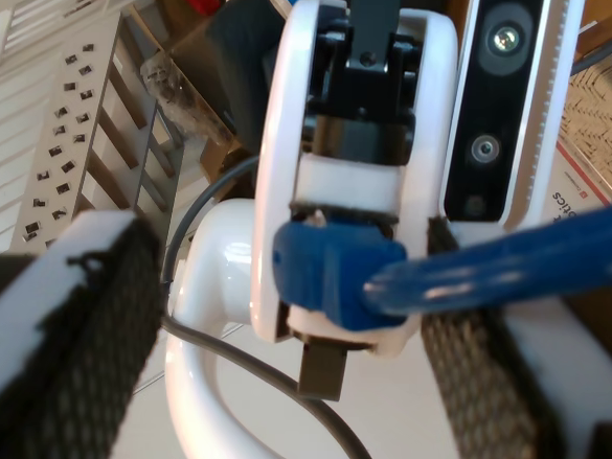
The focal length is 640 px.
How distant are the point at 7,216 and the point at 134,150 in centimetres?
89.6

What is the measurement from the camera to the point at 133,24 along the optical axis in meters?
3.73

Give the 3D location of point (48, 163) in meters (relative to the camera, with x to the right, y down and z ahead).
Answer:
(-1.328, -0.340, 3.316)

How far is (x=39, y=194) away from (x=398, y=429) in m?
2.58

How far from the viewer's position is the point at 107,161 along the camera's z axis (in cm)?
378.1

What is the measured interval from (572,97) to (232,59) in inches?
39.72

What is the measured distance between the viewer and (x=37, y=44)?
12.374ft

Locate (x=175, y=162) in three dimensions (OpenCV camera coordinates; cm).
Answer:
(-93.6, -48.0, 457.4)

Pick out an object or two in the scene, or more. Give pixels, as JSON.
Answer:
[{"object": "plug", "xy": [332, 282]}, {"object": "cable", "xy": [511, 259]}]

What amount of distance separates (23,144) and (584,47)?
3133 mm

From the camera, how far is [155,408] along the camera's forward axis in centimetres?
134.9

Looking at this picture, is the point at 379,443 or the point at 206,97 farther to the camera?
the point at 206,97

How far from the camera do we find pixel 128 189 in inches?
158.45

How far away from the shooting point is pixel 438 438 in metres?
1.24

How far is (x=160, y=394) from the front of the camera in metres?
1.36

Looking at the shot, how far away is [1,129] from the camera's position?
360.5 cm

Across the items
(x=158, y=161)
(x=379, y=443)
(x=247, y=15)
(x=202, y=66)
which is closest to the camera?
(x=379, y=443)
